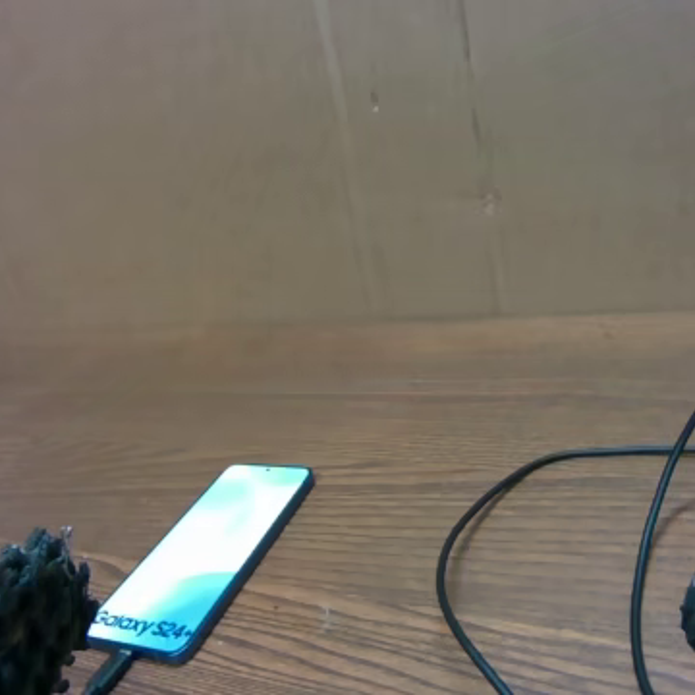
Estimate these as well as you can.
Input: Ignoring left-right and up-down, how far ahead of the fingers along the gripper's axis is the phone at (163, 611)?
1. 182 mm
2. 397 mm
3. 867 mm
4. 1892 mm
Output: 1
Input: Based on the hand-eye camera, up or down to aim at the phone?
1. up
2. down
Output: 2
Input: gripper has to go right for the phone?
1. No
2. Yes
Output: 1
